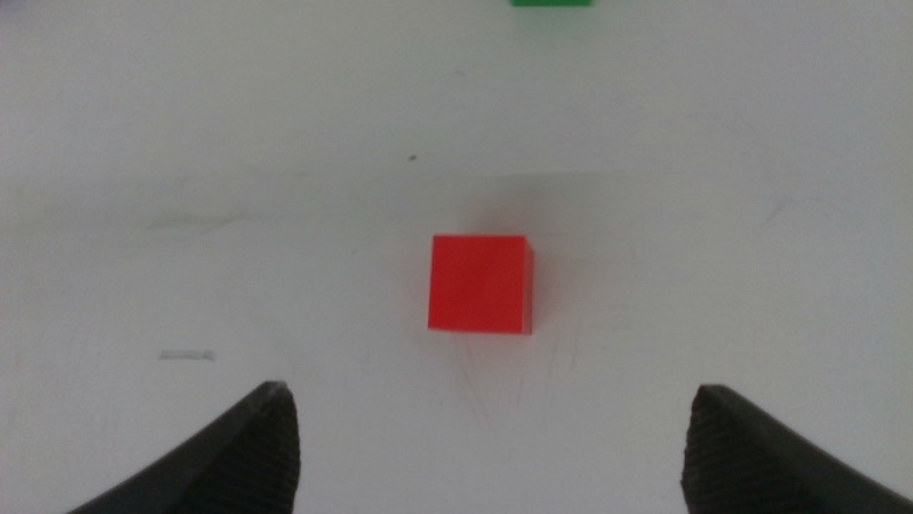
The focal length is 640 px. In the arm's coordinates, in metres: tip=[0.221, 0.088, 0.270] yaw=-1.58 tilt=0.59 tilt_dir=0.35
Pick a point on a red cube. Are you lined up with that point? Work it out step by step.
Red cube: at (480, 299)
Going straight down, the gripper lands at: (575, 398)
Gap right in the picture ≈ -0.043 m
Gap up in the picture ≈ 0.051 m
Picture right, in the arm's axes = (cos(yaw), sin(yaw)) = (cos(-1.58), sin(-1.58)) = (-0.009, -1.000)
Picture up, in the arm's axes = (-sin(yaw), cos(yaw)) = (1.000, -0.009)
Move = gap right * picture right + gap up * picture up = -0.043 * (-0.009, -1.000) + 0.051 * (1.000, -0.009) = (0.051, 0.043) m
Goal = tip + move = (0.221, 0.088) + (0.051, 0.043) = (0.272, 0.131) m
Distance to move = sqrt(0.051^2 + 0.043^2) = 0.067 m
Lined up (within 0.02 m)? 0.067 >= 0.02, so no
